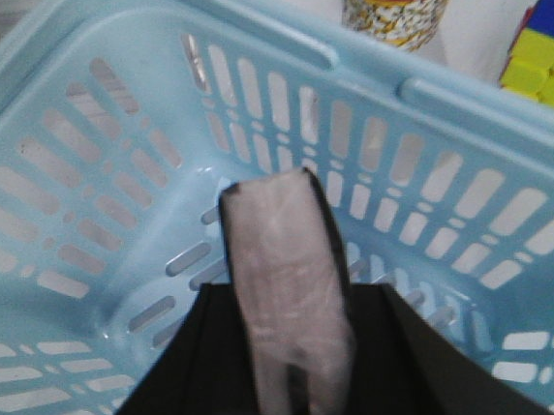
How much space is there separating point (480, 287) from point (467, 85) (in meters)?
0.176

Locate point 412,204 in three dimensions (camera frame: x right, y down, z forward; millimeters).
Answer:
(79, -2, 278)

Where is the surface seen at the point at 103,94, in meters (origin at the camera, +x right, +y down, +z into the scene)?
(-0.097, -0.063, 0.267)

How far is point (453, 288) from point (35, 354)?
0.265m

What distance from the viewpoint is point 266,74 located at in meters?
0.246

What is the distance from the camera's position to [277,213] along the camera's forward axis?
0.098 meters

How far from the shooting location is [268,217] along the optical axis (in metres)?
0.098

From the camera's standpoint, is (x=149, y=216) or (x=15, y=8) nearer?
(x=149, y=216)

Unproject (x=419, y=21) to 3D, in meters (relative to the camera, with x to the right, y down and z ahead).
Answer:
(0.115, -0.150, 0.379)

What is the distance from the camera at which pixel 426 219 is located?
0.285 meters

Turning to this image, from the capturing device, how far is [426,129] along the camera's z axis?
21.3 centimetres

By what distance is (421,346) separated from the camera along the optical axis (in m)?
0.088

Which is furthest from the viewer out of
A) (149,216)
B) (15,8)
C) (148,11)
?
(15,8)

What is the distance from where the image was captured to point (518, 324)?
0.293 metres

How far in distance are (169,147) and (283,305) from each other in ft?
0.889

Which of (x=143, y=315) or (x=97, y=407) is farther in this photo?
(x=143, y=315)

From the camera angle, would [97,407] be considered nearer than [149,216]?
Yes

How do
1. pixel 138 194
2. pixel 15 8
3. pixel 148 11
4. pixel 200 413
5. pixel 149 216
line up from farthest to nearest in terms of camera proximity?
pixel 15 8, pixel 149 216, pixel 138 194, pixel 148 11, pixel 200 413

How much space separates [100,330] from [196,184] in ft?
0.418

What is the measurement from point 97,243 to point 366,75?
0.213m

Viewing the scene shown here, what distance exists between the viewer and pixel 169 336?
0.343 metres

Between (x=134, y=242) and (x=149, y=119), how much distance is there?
10.2cm

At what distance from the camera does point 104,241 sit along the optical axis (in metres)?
0.331
